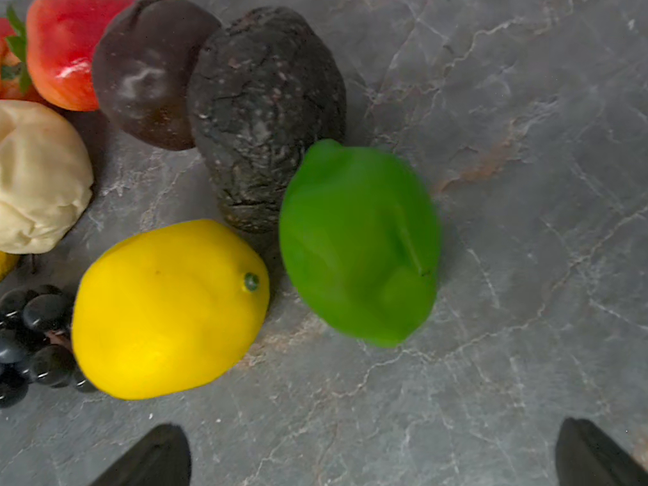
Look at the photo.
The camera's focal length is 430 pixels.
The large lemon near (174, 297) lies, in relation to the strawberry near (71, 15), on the right side of it in the image.
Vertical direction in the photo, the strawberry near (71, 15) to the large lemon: down.
